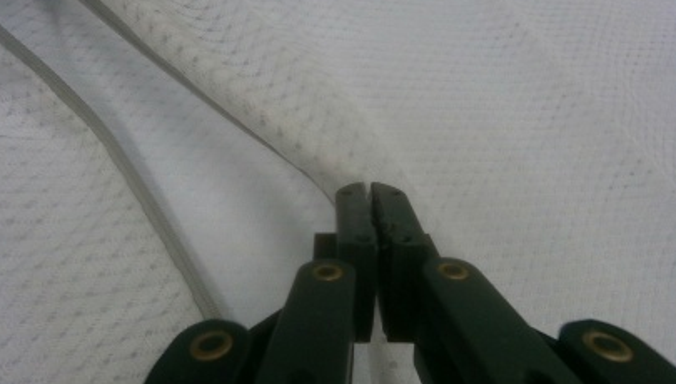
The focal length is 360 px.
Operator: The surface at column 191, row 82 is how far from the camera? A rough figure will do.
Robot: The camera is 14 cm from the surface at column 191, row 82.
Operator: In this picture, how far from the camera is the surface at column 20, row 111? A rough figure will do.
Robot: About 14 cm from the camera.
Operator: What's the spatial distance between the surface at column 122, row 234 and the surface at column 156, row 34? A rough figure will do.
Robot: Close to 8 cm.
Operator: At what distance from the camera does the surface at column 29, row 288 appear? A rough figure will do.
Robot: That's 12 cm.
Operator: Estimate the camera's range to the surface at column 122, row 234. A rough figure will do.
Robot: Around 13 cm.
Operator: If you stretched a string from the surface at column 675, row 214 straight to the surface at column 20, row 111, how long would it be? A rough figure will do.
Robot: My estimate is 31 cm.
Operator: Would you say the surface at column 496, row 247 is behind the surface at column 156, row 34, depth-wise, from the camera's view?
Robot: yes
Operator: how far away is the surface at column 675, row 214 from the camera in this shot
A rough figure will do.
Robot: About 19 cm from the camera.
